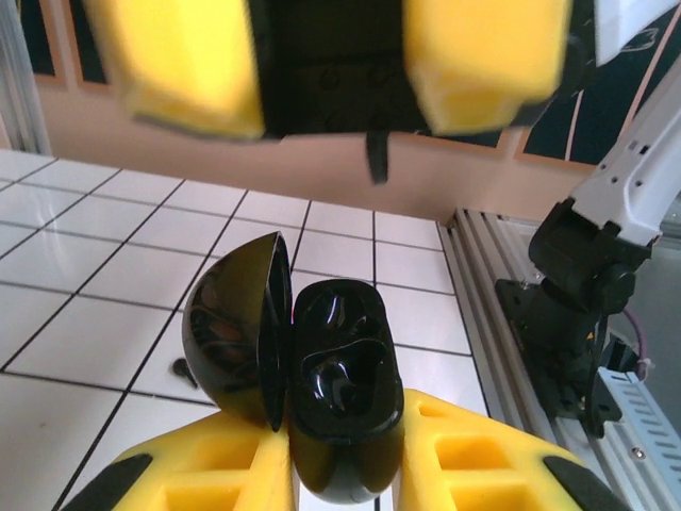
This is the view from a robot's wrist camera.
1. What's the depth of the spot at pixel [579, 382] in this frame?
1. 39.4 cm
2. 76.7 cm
1. 39.4 cm
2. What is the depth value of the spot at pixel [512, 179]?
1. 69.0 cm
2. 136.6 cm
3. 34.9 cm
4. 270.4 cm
1. 69.0 cm
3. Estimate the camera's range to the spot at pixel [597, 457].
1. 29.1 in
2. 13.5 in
2. 13.5 in
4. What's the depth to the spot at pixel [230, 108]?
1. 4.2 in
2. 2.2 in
1. 4.2 in
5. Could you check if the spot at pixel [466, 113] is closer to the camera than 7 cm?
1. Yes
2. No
2. No
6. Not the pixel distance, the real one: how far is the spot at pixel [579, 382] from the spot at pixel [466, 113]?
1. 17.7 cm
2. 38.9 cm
2. 38.9 cm
